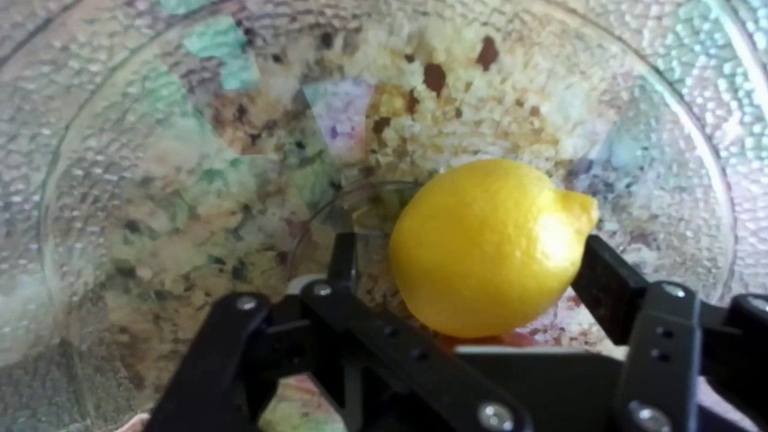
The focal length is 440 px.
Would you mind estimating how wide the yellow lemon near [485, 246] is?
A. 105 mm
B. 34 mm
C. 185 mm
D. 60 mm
D

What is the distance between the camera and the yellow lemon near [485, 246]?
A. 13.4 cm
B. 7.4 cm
A

